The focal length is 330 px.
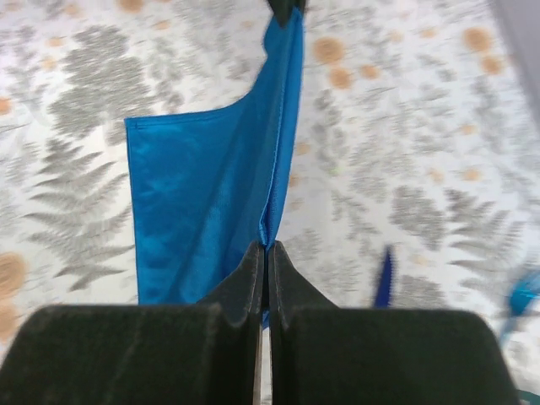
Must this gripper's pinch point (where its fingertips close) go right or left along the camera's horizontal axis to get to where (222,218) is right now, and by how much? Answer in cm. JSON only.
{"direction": "left", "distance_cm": 4.2}

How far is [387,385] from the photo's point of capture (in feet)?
0.096

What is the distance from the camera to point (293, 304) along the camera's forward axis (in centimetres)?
8.0

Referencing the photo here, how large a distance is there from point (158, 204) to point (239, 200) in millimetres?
84

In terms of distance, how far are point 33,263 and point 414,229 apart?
14.59 inches

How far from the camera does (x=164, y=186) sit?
0.330 meters

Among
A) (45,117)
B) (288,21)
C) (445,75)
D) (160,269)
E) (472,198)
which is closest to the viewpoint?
(288,21)

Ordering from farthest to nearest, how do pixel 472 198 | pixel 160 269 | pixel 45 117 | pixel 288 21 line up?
1. pixel 472 198
2. pixel 45 117
3. pixel 160 269
4. pixel 288 21

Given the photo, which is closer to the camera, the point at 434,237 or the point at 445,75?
the point at 434,237

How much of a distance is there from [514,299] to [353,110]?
0.847 feet

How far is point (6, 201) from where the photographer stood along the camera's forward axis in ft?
1.023

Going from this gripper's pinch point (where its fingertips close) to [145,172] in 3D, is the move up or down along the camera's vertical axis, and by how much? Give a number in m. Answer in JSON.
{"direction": "up", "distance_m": 0.053}

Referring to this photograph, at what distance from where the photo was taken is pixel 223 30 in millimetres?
391

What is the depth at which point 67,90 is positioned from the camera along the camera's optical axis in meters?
0.350

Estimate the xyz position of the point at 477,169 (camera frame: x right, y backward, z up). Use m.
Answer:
(0.234, -0.372, 0.042)

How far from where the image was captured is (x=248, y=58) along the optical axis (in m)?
0.383

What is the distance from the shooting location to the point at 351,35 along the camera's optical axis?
408 mm

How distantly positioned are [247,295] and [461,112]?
40.7 centimetres

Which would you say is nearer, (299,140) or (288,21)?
(288,21)

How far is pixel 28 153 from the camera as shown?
0.327 meters

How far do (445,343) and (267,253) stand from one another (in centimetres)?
9.8

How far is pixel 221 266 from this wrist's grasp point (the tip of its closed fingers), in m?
0.151

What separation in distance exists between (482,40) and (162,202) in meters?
0.449

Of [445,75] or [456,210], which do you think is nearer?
[456,210]

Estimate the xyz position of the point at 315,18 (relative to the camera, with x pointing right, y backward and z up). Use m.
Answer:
(0.056, -0.409, 0.233)

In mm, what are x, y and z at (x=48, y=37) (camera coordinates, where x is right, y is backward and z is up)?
(-247, -366, 188)

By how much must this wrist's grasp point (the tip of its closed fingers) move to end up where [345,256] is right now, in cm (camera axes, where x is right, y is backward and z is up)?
(7.6, -18.0, -3.0)
